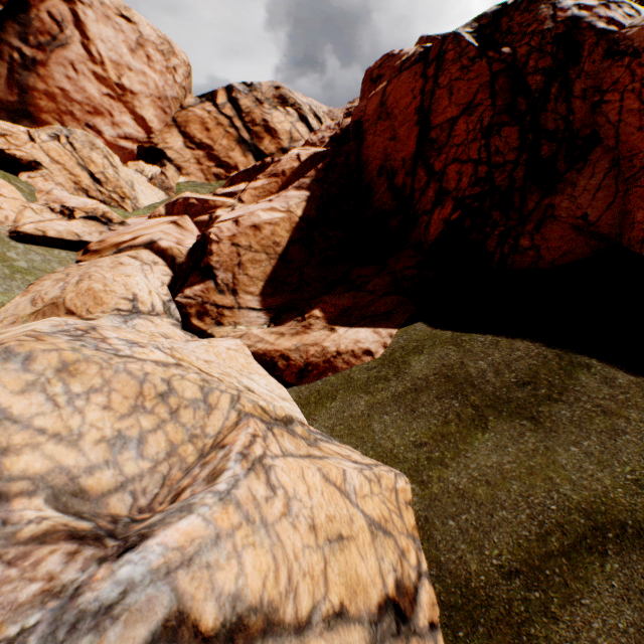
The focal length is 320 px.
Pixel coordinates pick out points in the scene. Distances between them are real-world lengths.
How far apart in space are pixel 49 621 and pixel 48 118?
40.5 m

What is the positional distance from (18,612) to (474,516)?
7.44 metres

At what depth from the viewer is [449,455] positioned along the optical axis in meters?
8.11

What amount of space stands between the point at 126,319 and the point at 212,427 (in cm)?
824

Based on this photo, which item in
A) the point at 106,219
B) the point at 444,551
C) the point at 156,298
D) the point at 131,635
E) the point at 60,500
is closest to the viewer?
the point at 131,635

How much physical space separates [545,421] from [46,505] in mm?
9598

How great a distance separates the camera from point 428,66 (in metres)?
16.3

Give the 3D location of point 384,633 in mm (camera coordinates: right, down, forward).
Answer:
(839, 4156, 4297)

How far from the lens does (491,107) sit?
13836mm

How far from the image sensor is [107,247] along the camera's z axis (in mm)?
16344

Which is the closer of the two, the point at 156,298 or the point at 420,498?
the point at 420,498

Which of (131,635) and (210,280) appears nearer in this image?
(131,635)

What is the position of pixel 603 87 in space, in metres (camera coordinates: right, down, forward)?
(11.26, -9.41, 12.89)

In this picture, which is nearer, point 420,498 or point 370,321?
point 420,498

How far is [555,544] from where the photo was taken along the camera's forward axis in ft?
20.2

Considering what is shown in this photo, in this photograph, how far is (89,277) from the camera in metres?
11.3

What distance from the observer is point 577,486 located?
6707mm

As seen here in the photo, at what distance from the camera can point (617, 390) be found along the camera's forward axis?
311 inches

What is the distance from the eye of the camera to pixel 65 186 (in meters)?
21.4

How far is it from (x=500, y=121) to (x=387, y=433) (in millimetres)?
13810

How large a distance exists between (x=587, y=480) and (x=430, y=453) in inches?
125

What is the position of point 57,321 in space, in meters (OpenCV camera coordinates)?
(-4.37, -0.01, 5.33)

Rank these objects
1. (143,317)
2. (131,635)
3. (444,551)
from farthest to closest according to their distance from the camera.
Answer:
(143,317) > (444,551) > (131,635)
